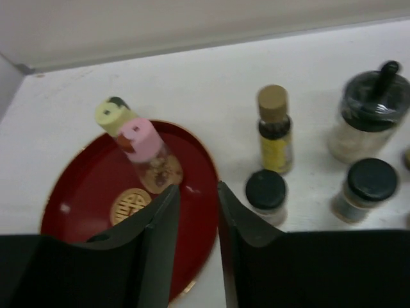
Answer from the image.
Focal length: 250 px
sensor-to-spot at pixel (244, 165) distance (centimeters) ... 37.5
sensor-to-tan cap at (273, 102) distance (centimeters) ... 22.9
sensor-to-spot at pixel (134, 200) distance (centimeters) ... 39.7
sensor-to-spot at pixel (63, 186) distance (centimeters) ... 43.4
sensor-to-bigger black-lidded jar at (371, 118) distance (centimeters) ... 24.2
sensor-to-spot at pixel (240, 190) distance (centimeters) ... 35.9
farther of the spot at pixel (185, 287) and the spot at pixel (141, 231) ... spot at pixel (185, 287)
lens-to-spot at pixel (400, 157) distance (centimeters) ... 31.9
